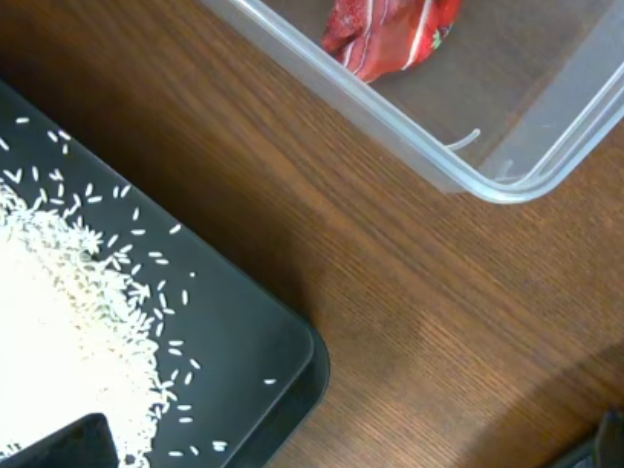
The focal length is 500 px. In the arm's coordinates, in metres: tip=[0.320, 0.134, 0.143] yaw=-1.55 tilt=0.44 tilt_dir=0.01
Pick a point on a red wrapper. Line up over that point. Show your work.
Red wrapper: pixel (390, 25)
Spot straight below the gripper: (356, 325)
Gap right in the image ≈ 0.014 m
Gap up in the image ≈ 0.136 m
Image right, in the arm's axes = (cos(yaw), sin(yaw)) = (cos(-1.55), sin(-1.55)) = (0.021, -1.000)
Image up, in the arm's axes = (-sin(yaw), cos(yaw)) = (1.000, 0.021)
Move = gap right × image right + gap up × image up = 0.014 × (0.021, -1.000) + 0.136 × (1.000, 0.021) = (0.136, -0.011) m
Target = tip + move = (0.320, 0.134) + (0.136, -0.011) = (0.456, 0.123) m
Distance to move = √(0.136² + (-0.011)²) = 0.136 m
Lined up before the move (within 0.02 m)? 0.136 ≥ 0.02, so no
